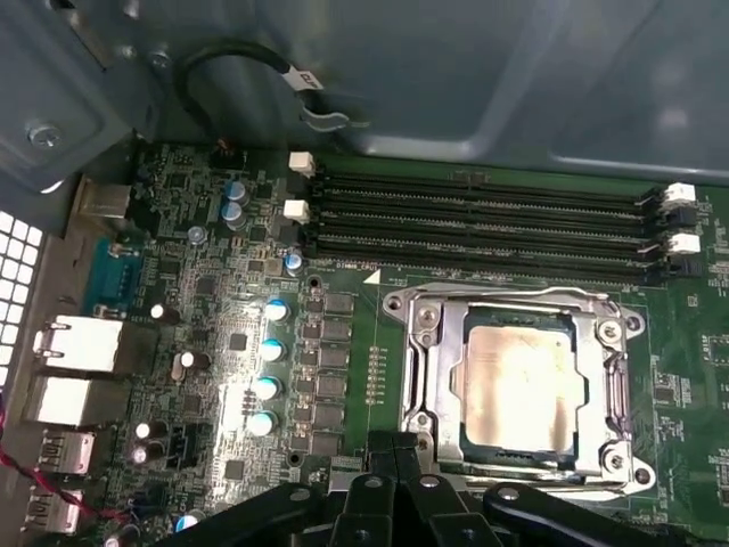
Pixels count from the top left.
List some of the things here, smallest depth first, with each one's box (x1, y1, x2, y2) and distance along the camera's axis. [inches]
- red wire: [0, 398, 130, 522]; 4.8 in
- black cable: [173, 39, 327, 148]; 5.5 in
- silver ethernet port: [25, 376, 131, 427]; 5.6 in
- silver ethernet port: [34, 316, 158, 375]; 5.7 in
- blue capacitor: [174, 509, 205, 532]; 6.0 in
- blue capacitor: [252, 376, 282, 401]; 6.4 in
- blue capacitor: [260, 338, 286, 362]; 6.5 in
- blue capacitor: [264, 299, 289, 323]; 6.6 in
- green motherboard: [106, 145, 729, 544]; 6.7 in
- blue capacitor: [284, 252, 304, 277]; 6.8 in
- blue capacitor: [221, 202, 247, 231]; 7.0 in
- blue capacitor: [223, 179, 249, 206]; 7.0 in
- black RAM slot: [305, 240, 648, 285]; 7.1 in
- black RAM slot: [319, 219, 661, 262]; 7.2 in
- black RAM slot: [312, 196, 644, 238]; 7.3 in
- black RAM slot: [318, 173, 641, 214]; 7.4 in

